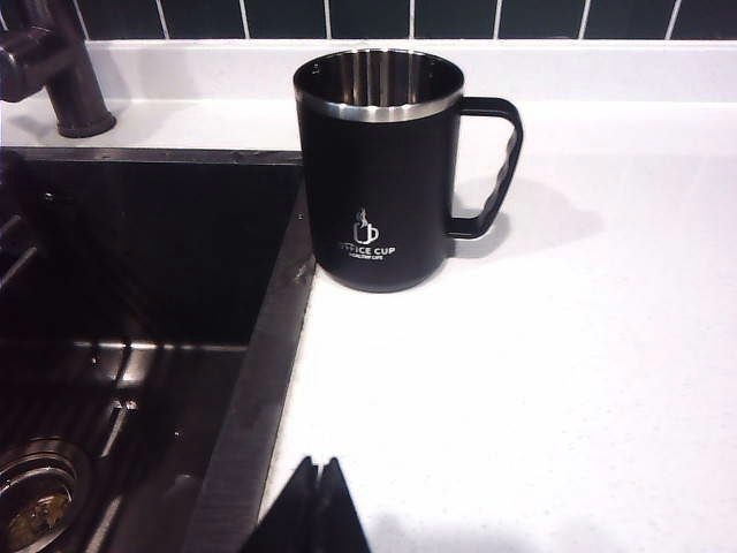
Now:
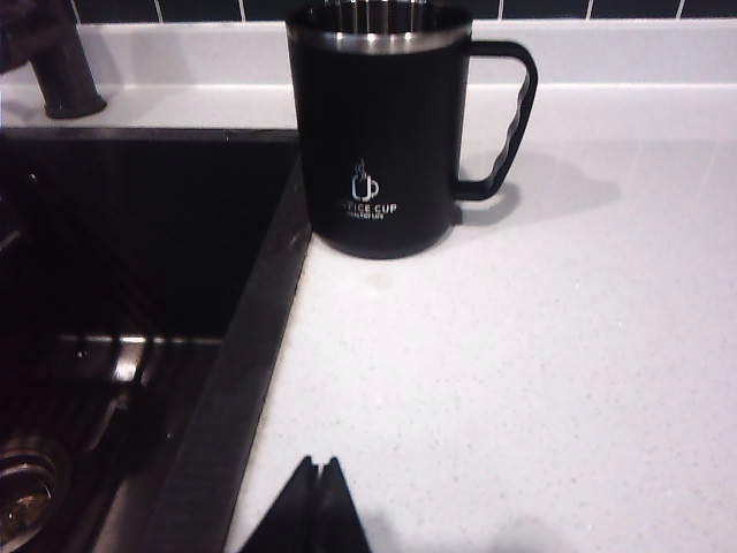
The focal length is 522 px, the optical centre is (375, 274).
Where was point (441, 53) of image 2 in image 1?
[435, 117]
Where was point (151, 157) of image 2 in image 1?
[162, 178]
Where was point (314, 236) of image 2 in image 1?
[319, 269]
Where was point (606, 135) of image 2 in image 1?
[594, 160]
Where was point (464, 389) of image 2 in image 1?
[454, 425]
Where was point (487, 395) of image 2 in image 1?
[474, 430]
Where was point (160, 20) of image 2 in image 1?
[167, 37]
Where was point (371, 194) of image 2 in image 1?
[371, 238]
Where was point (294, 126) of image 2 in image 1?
[297, 147]
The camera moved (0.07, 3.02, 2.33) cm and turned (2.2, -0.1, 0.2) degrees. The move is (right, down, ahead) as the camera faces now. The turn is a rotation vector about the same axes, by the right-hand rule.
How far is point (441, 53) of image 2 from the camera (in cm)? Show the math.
Match in image 1: (435, 117)
Lens distortion: small
Without the rotation = (435, 117) rotated by (-2.2, 0.1, -0.2) degrees = (435, 138)
Shift in y = 138 - 53 = 85 px
Pixels from centre = 138 - 274 = -136 px
Depth = (focal length * move down - pixels from centre * move ahead) / shift = (522 * 3.02 - (-136) * 2.33) / 85 = (1576.44 - (-316.88)) / 85 = 1893.32 / 85 = 22.3 cm
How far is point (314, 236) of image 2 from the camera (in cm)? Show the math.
Match in image 1: (319, 269)
Lens distortion: small
Without the rotation = (319, 269) rotated by (-2.2, 0.1, -0.2) degrees = (320, 289)
Shift in y = 289 - 236 = 53 px
Pixels from centre = 289 - 274 = 15 px
Depth = (focal length * move down - pixels from centre * move ahead) / shift = (522 * 3.02 - 15 * 2.33) / 53 = (1576.44 - 34.95) / 53 = 1541.49 / 53 = 29.1 cm
